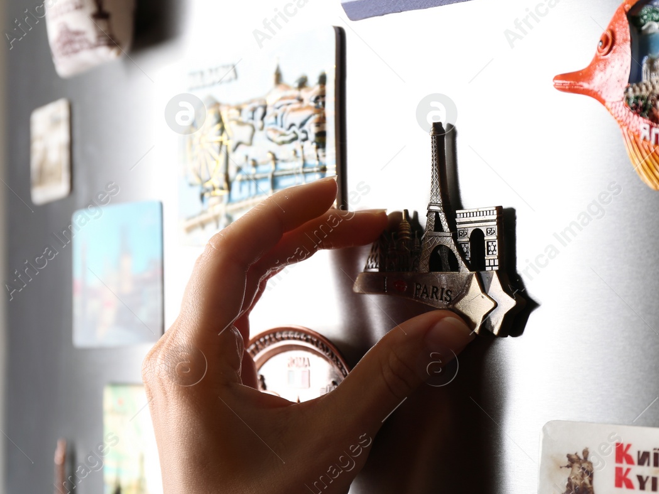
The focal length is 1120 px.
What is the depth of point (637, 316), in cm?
28.2
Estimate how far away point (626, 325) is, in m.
0.283
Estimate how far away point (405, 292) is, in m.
0.314
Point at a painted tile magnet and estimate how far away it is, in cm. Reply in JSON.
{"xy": [261, 129], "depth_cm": 35.3}
